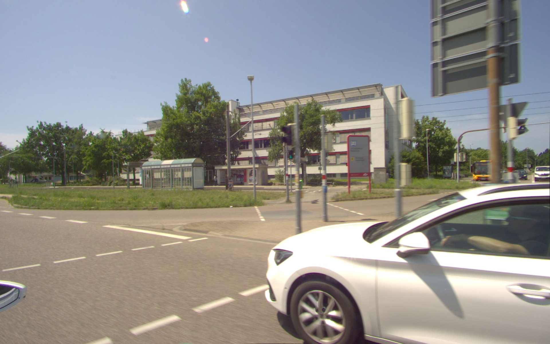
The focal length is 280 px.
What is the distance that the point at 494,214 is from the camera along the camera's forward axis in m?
1.96

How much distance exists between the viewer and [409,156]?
3981cm

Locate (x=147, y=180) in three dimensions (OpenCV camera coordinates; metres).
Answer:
(-13.35, 0.33, 29.28)

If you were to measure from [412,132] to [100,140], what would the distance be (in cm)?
6167

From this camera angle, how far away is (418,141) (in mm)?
43178

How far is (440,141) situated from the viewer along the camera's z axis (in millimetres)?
41776

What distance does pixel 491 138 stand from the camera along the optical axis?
277 inches

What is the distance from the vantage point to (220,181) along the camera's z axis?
40060mm

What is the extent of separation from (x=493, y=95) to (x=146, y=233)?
32.6ft

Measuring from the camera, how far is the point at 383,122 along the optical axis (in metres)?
40.8

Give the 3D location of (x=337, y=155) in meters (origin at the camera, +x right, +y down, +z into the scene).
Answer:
(9.79, -3.27, 44.18)

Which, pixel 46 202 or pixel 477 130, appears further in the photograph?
pixel 477 130

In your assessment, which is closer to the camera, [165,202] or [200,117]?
[165,202]

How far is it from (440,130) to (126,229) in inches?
1855

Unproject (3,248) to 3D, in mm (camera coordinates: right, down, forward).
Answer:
(-6356, 1589, 6561)

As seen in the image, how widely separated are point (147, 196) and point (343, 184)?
22556 mm

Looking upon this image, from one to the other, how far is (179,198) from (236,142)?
29012 millimetres

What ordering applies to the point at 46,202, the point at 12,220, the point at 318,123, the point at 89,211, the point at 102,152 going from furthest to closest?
the point at 102,152, the point at 318,123, the point at 46,202, the point at 89,211, the point at 12,220

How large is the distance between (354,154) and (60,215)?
16.3m

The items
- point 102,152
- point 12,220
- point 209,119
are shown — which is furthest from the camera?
point 102,152

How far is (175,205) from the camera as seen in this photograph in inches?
612

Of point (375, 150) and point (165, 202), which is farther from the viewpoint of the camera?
point (375, 150)

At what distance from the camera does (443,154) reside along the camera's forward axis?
41.5m
